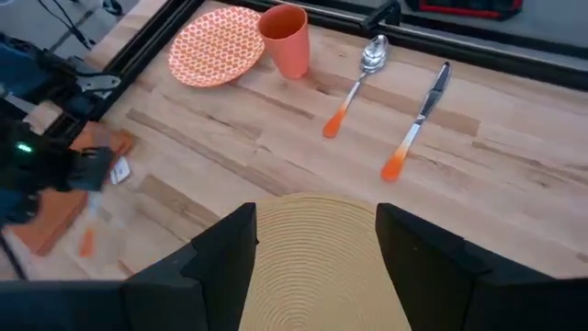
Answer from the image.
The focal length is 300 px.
Q1. Do we move right or left to line up with the orange-tipped handle @ (392, 166)?
(1) left (2) right
A1. 2

Q2. By how much should the gripper move forward to bring its tips level with the orange-tipped handle @ (392, 166)?
(1) 2.0in (2) 3.6in (3) 6.7in (4) 12.2in
A2. 4

